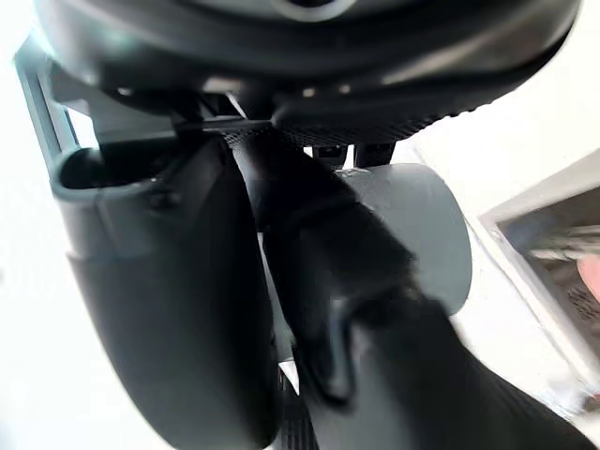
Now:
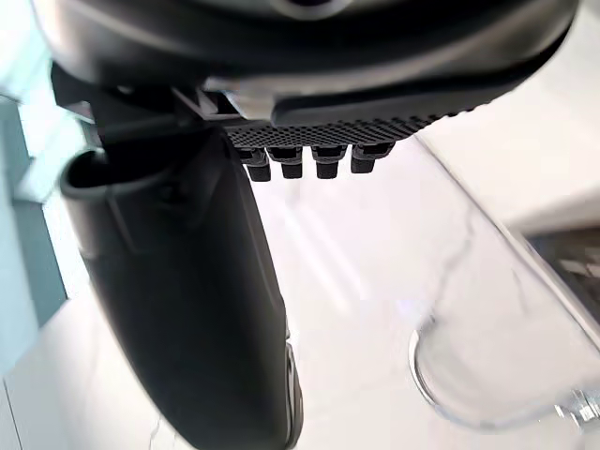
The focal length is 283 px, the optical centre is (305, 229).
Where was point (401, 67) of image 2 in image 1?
on the gripper
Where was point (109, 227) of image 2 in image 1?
on the gripper
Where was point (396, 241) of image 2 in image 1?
hidden
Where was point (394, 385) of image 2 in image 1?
hidden
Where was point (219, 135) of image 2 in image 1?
on the gripper
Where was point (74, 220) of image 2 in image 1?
on the gripper
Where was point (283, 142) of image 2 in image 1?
on the gripper
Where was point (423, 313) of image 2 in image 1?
hidden
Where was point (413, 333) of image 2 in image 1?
hidden
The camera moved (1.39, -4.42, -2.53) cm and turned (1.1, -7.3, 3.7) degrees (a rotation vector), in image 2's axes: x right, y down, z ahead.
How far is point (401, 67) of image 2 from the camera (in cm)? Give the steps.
Same point in image 1: it moves with the camera, so can't triangulate
Estimated depth ≈ 4.7 cm
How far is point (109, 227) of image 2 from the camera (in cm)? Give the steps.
Same point in image 1: it moves with the camera, so can't triangulate
Estimated depth ≈ 4.5 cm
